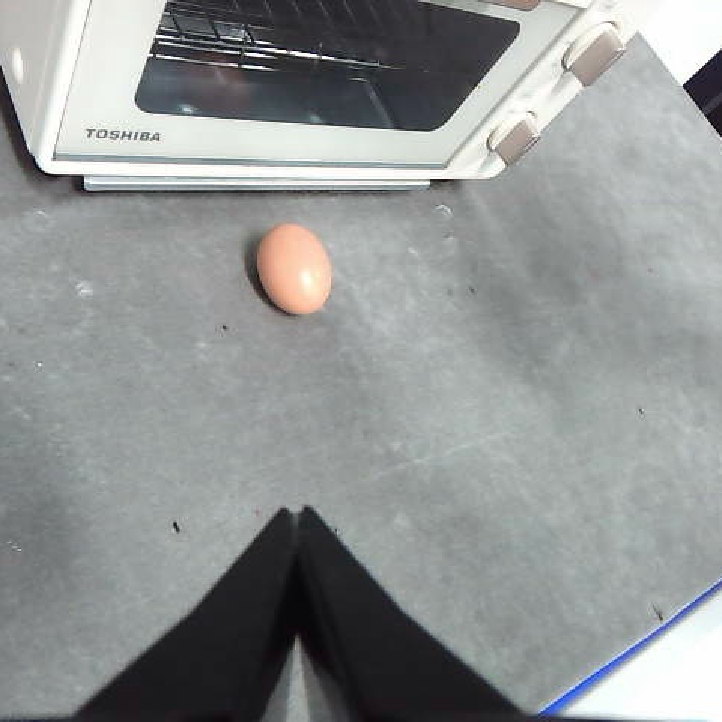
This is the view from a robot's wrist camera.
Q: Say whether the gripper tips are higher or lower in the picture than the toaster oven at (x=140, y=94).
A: Lower.
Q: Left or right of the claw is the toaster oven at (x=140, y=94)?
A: Left.
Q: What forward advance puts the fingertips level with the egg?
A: Approx. 29.1 cm.
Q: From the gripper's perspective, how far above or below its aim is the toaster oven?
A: Up by 7.6 cm.
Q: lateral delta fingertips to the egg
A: Left by 0.3 cm.
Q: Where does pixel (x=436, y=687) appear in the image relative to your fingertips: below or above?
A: Below.
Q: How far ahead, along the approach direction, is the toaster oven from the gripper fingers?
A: Approx. 25.7 cm.
